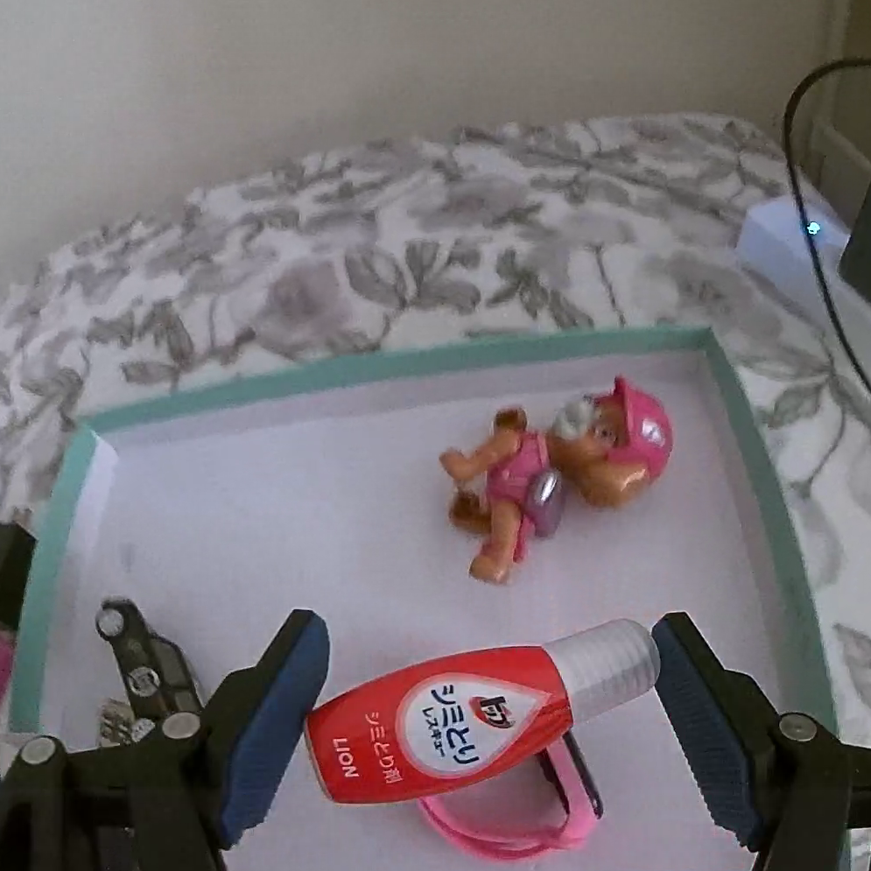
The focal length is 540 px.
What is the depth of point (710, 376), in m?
0.199
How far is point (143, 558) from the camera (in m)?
0.202
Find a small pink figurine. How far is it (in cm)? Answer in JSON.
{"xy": [612, 443], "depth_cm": 16.7}
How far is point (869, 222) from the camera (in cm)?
16.9
